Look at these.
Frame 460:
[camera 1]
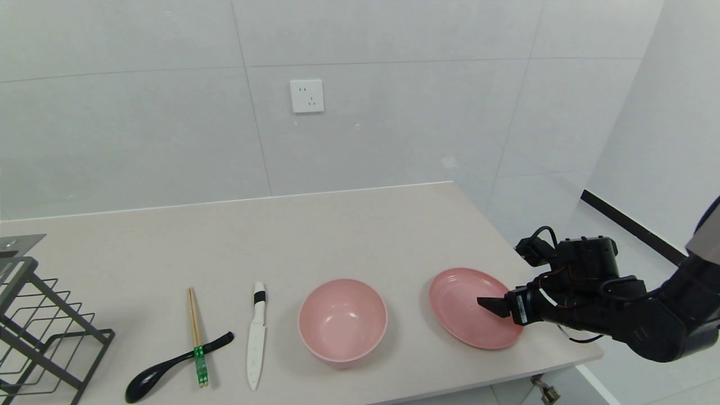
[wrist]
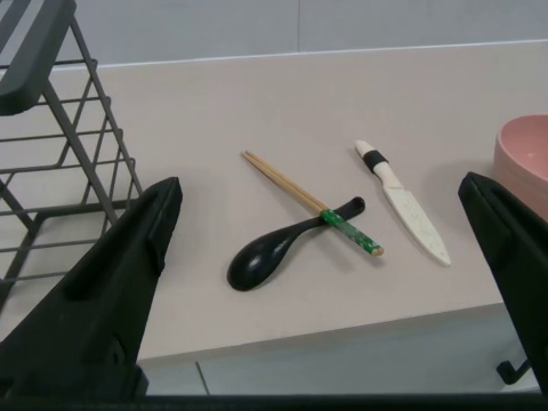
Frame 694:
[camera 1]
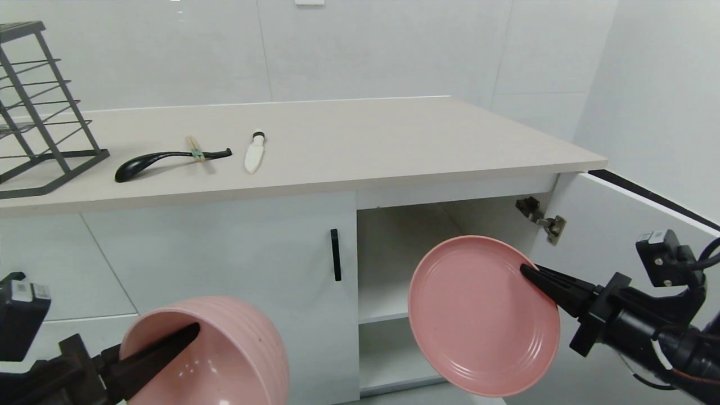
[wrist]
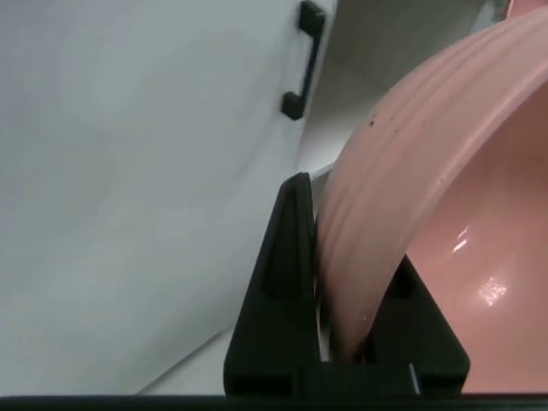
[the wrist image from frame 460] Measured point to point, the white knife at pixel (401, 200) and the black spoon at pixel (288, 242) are 5.6 inches apart.
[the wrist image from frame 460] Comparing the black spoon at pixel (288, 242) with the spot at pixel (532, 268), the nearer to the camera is the spot at pixel (532, 268).
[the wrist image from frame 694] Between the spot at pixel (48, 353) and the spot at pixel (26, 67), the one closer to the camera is the spot at pixel (26, 67).
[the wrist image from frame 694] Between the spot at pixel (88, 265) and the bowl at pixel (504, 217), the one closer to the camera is the bowl at pixel (504, 217).
